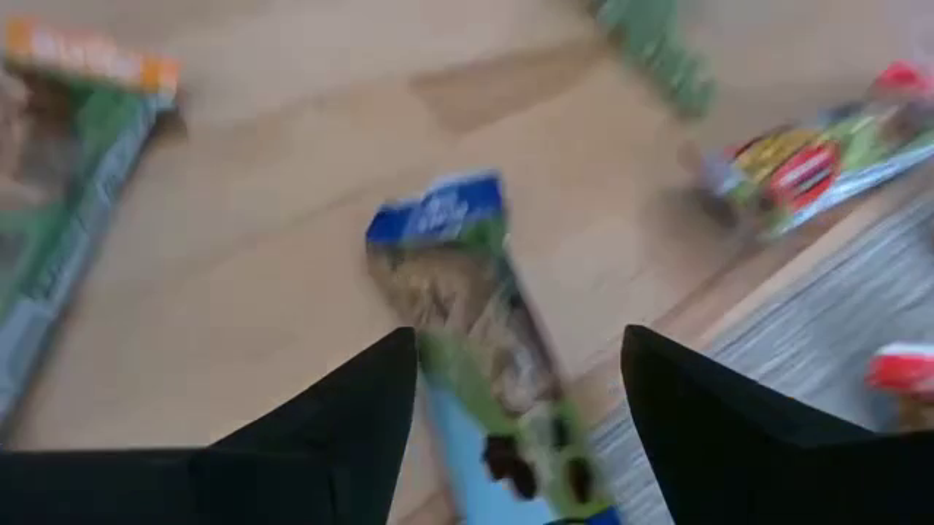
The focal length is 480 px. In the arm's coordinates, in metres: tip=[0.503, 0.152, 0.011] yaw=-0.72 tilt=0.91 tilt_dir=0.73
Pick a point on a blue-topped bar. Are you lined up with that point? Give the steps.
Blue-topped bar: at (467, 315)
Spot straight below the gripper: (509, 363)
Offset right in the image ≈ -0.011 m
Offset up in the image ≈ 0.011 m
Image right, in the arm's axes = (cos(yaw), sin(yaw)) = (cos(-0.72), sin(-0.72)) = (0.752, -0.659)
Image up, in the arm's axes = (-sin(yaw), cos(yaw)) = (0.659, 0.752)
Move = offset right × image right + offset up × image up = -0.011 × (0.752, -0.659) + 0.011 × (0.659, 0.752) = (-0.001, 0.016) m
Goal = tip + move = (0.503, 0.152) + (-0.001, 0.016) = (0.502, 0.168) m
Distance to move = √((-0.001)² + 0.016²) = 0.016 m
Lined up (within 0.02 m)? 0.016 < 0.02, so yes
